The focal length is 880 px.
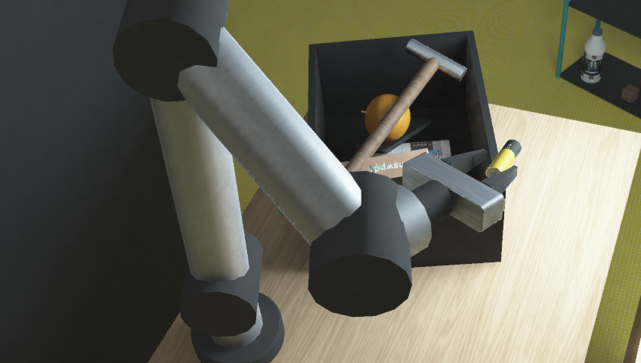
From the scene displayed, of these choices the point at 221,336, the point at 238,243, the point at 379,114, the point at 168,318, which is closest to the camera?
the point at 238,243

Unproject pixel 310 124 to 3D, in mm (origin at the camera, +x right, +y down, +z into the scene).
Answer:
(-17, -95, 1456)

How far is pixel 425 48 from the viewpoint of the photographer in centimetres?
152.8

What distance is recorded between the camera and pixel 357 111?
171.0 cm

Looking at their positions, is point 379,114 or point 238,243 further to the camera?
point 379,114

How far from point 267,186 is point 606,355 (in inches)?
59.88

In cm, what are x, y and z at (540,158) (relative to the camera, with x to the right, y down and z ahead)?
(39.7, -4.2, 158.3)

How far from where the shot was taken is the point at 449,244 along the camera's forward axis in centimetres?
139.9

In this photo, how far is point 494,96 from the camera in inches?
113.51

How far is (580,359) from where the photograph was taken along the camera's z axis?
4.236ft

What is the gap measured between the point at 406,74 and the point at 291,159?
77.2cm

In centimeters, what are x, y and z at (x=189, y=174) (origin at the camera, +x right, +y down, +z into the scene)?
(-15.8, -0.9, 105.6)

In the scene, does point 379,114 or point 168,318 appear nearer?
point 379,114

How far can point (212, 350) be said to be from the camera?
1327 millimetres

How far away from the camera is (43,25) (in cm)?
146.6

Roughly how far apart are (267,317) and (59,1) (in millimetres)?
644

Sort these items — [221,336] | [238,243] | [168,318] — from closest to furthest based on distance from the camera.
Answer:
1. [238,243]
2. [221,336]
3. [168,318]

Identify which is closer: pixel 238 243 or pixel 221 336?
pixel 238 243

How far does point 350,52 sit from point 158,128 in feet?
2.137

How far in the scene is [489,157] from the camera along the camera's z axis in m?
1.379

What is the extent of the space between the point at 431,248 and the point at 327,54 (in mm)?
430

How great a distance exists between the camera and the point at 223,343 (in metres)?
1.322

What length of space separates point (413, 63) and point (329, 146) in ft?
0.724
